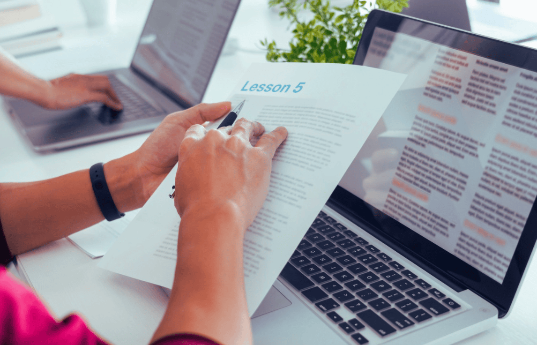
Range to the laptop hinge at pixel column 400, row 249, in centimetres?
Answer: roughly 62.5 centimetres
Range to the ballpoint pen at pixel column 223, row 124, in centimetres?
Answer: roughly 66.2 centimetres
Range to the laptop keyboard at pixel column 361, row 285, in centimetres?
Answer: roughly 58.1 centimetres
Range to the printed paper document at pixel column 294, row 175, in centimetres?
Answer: roughly 59.2 centimetres
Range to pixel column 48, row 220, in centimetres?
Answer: roughly 69.2 centimetres
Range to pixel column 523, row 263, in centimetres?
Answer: roughly 54.0 centimetres
